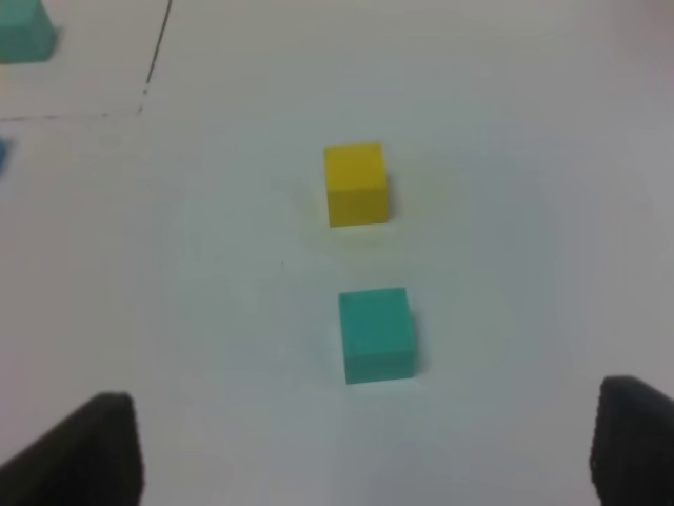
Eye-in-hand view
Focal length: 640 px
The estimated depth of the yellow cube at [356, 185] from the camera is 41.0 cm.
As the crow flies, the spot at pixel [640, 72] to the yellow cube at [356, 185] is 28.8 cm.
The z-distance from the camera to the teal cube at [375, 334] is 34.8 cm.
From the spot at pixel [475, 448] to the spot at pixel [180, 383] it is 16.8 cm.
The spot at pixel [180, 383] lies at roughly 36.9 cm from the camera.
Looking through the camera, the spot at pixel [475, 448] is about 34.5 cm away.
